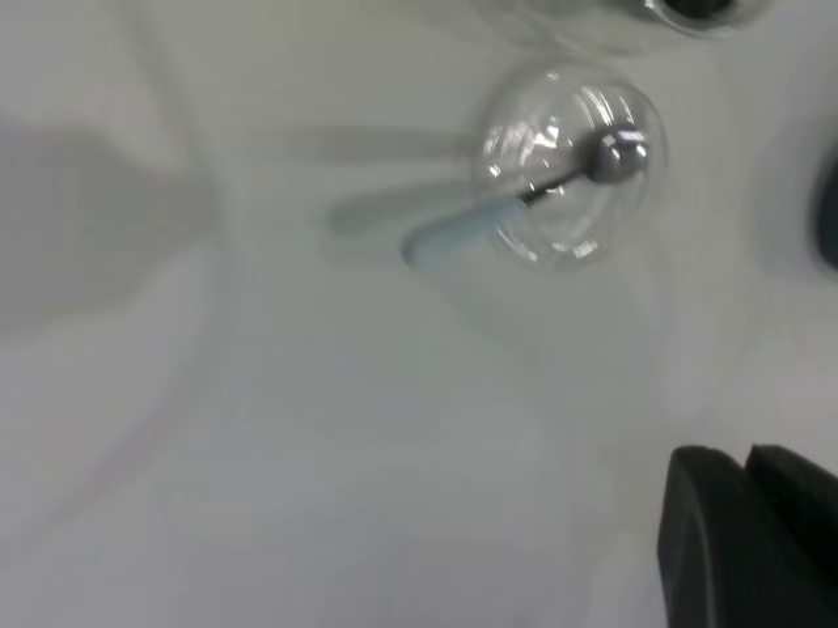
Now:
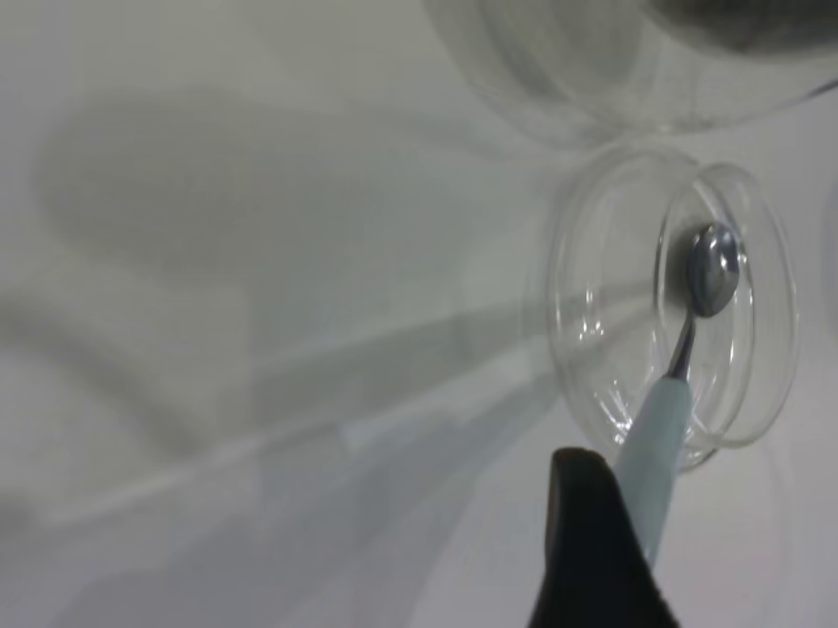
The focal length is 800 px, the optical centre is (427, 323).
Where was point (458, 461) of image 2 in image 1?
[390, 212]
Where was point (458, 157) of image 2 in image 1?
[436, 38]
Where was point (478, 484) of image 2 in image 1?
[399, 229]
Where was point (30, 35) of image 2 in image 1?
out of view
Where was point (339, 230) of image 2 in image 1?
[347, 65]
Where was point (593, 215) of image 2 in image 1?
[529, 94]
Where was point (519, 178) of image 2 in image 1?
[477, 59]
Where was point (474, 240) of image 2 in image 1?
[434, 90]
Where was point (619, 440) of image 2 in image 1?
[507, 238]
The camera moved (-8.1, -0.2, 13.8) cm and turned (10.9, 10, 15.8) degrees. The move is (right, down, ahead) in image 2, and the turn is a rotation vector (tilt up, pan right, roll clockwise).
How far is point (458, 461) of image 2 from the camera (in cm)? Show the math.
In image 1: (390, 212)
Lens distortion: small
Without the rotation = (390, 212) rotated by (-10.9, -10, -15.8) degrees = (241, 397)
Shift in x = 241 - 458 = -217 px
Pixels from centre = 241 - 427 = -186 px
Depth = (focal length · move right - pixels from centre · move ahead) / shift = (800 · (-8.1) - (-186) · 13.8) / (-217) = (-6480 - (-2566.8)) / (-217) = -3913.2 / (-217) = 18.0 cm
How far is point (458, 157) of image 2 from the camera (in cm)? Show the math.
In image 1: (436, 38)
Lens distortion: small
Without the rotation = (436, 38) rotated by (-10.9, -10, -15.8) degrees = (243, 222)
Shift in x = 243 - 458 = -215 px
Pixels from centre = 243 - 427 = -184 px
Depth = (focal length · move right - pixels from centre · move ahead) / shift = (800 · (-8.1) - (-184) · 13.8) / (-215) = (-6480 - (-2539.2)) / (-215) = -3940.8 / (-215) = 18.3 cm
